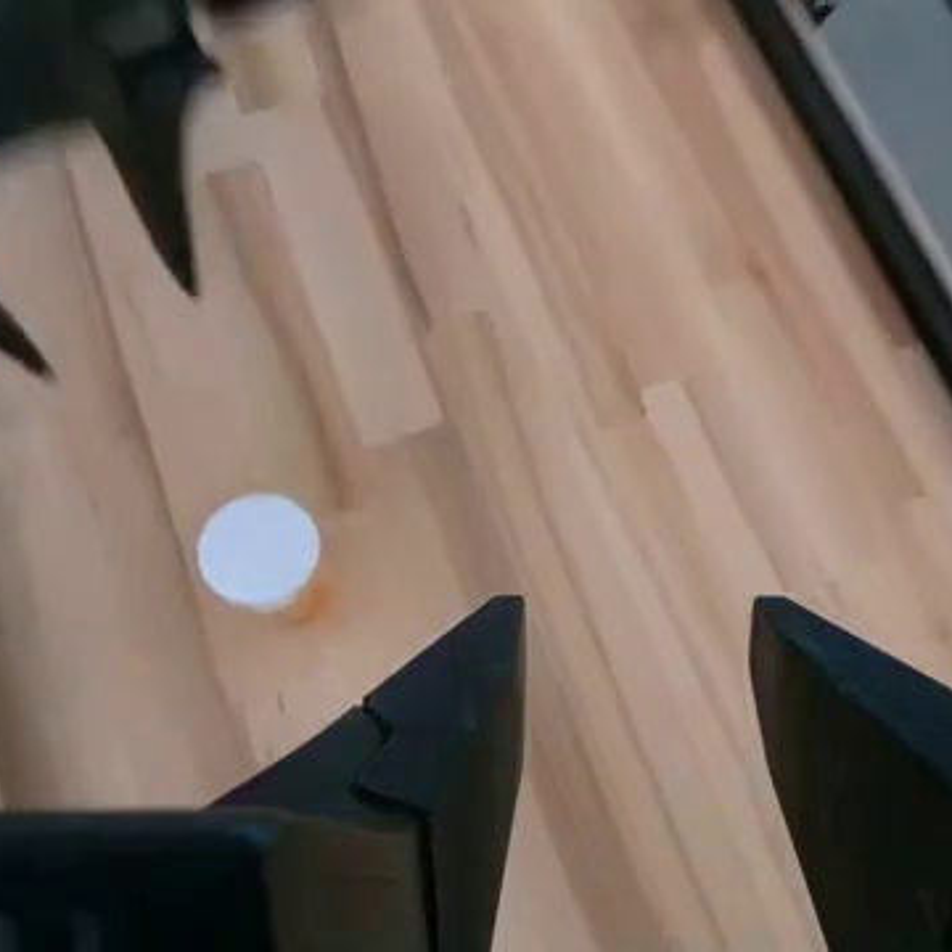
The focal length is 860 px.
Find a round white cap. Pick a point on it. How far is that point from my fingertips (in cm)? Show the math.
Where the fingertips would meet: at (652, 628), depth: about 10.9 cm
Round white cap: at (260, 540), depth: about 32.7 cm
Ahead = object depth - fingertip depth = 32.7 - 10.9 = 21.8 cm
Right of the fingertips: about -12.8 cm
Down from the fingertips: about 0.4 cm
Straight-line distance = sqrt(ahead^2 + right^2 + down^2) = sqrt(21.8^2 + (-12.8)^2 + 0.4^2) = 25.3 cm
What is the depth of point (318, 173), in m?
0.46
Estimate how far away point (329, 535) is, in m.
0.40
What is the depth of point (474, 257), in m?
0.45
